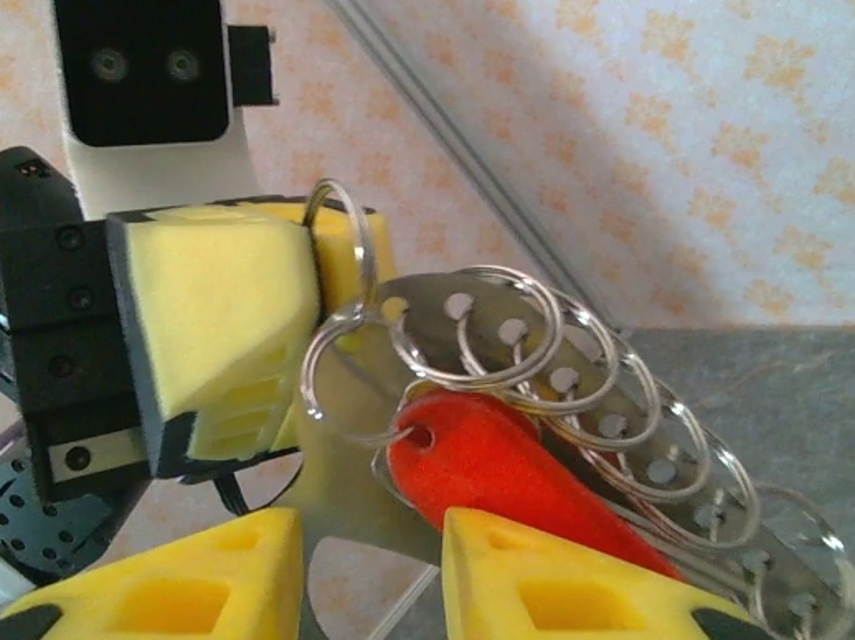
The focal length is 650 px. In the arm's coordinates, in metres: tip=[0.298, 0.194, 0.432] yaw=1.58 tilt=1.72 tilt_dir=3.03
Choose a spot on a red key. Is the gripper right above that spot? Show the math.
Red key: pixel (499, 475)
Where the gripper would land: (390, 552)
Gap right in the picture ≈ 0.021 m
Gap up in the picture ≈ -0.005 m (measured in the arm's xy plane; from this camera angle, the point appears above the landing spot)
Picture right, in the arm's axes = (cos(yaw), sin(yaw)) = (cos(1.58), sin(1.58)) = (-0.009, 1.000)
Picture up, in the arm's axes = (-sin(yaw), cos(yaw)) = (-1.000, -0.009)
Move = gap right * picture right + gap up * picture up = 0.021 * (-0.009, 1.000) + (-0.005) * (-1.000, -0.009) = (0.005, 0.021) m
New position = tip + move = (0.298, 0.194) + (0.005, 0.021) = (0.303, 0.215) m
Distance to move = sqrt(0.005^2 + 0.021^2) = 0.022 m
Lined up (within 0.02 m)? 0.022 >= 0.02, so no
